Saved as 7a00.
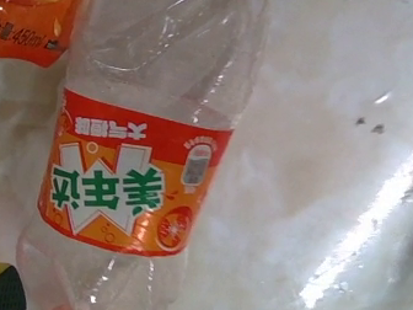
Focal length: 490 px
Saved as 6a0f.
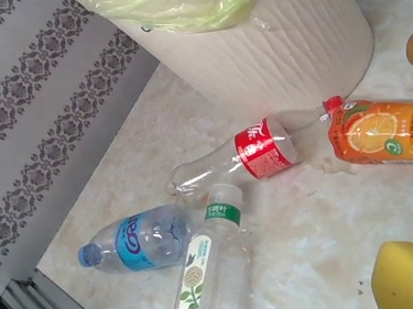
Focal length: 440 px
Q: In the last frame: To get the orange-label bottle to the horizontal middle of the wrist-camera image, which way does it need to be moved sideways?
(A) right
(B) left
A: B
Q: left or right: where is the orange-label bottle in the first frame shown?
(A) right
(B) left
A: B
